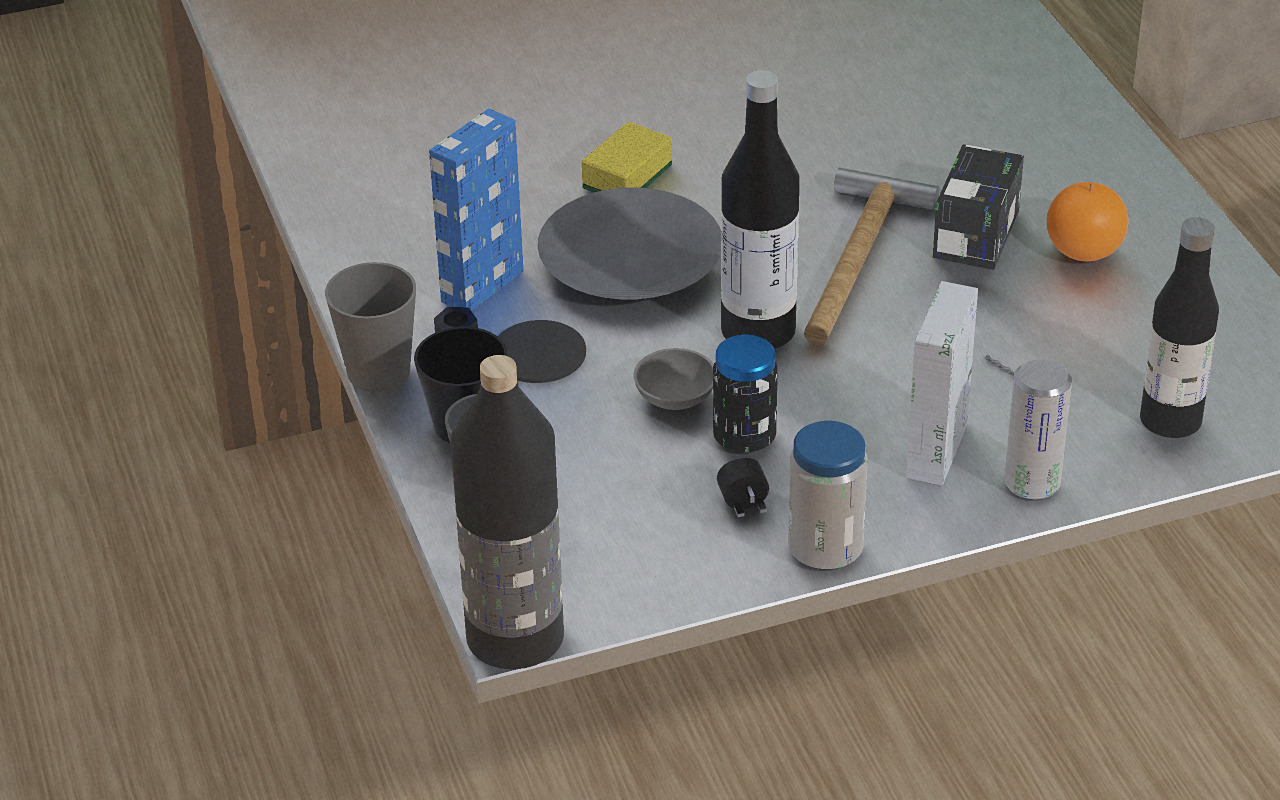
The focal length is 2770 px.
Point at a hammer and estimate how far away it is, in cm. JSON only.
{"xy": [862, 237], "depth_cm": 288.4}
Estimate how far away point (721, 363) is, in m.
2.607
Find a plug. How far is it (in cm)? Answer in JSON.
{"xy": [743, 485], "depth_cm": 258.2}
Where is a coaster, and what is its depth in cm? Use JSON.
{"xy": [544, 350], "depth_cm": 278.3}
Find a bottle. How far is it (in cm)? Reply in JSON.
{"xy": [760, 225], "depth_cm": 268.2}
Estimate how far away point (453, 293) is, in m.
2.830
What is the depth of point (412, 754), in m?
3.539
